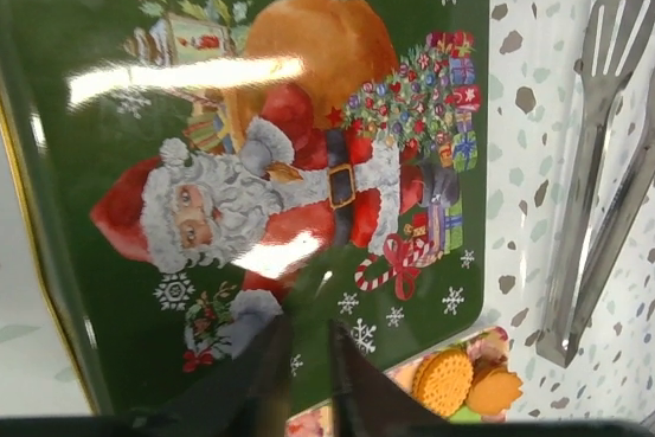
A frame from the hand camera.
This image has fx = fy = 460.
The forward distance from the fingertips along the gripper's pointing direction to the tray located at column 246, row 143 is 35 mm.
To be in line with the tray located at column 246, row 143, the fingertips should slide 18 mm to the left.
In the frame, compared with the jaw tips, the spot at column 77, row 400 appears lower.
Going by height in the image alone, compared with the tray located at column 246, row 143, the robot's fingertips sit lower.
